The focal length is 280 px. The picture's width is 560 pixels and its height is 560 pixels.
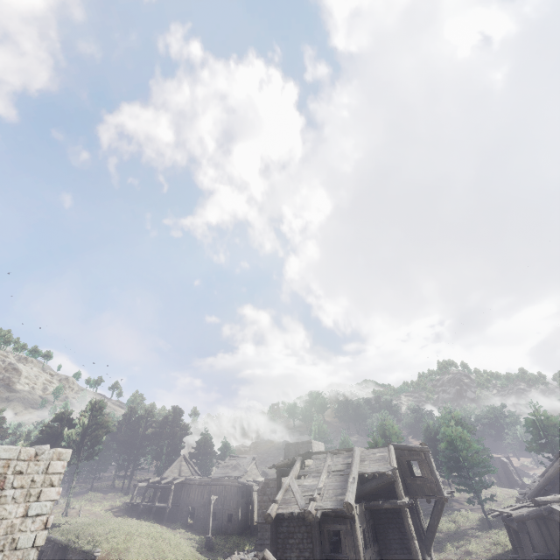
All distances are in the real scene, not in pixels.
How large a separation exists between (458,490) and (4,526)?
1511 inches

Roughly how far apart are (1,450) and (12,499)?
1.72 meters

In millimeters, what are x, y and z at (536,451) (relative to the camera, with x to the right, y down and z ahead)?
(32818, 21972, 35781)

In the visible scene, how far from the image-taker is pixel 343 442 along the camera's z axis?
45281mm

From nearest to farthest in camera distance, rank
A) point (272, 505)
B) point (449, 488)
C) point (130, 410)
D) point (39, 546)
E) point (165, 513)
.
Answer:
point (39, 546), point (272, 505), point (165, 513), point (449, 488), point (130, 410)

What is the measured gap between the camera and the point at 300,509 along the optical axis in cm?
1594

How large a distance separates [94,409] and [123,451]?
21.0 metres

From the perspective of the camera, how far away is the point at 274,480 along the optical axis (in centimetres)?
3206

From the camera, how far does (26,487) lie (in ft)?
33.2

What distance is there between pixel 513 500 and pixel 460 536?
18.9m

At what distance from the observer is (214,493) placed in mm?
39781

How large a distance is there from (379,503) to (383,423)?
84.9 feet

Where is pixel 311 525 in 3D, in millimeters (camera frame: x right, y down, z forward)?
(1793, 13778, 15719)

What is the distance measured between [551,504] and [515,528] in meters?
2.79

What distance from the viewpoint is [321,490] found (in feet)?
56.0

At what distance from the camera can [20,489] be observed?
9953 millimetres

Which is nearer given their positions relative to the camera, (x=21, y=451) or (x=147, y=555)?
(x=21, y=451)

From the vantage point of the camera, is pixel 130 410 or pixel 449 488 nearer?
pixel 449 488

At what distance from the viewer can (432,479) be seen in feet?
60.1

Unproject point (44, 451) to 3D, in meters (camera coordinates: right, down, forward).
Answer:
(-9.09, 6.60, 10.80)

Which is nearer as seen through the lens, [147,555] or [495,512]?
[495,512]

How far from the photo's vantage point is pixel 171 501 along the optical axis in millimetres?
39375

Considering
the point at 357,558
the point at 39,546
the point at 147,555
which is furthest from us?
the point at 147,555
